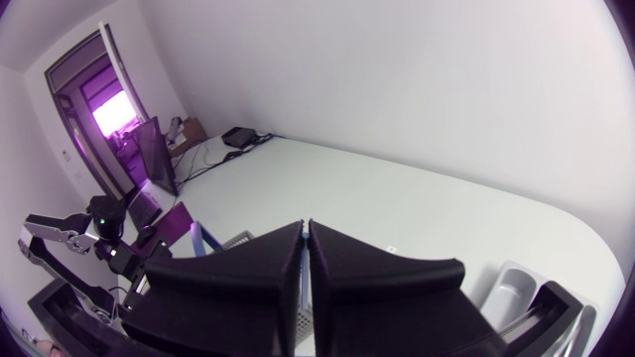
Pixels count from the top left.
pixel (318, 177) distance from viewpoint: 71.1 cm
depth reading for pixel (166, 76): 221.5 cm
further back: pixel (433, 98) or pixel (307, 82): Pixel (307, 82)
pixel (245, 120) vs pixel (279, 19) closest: Pixel (279, 19)
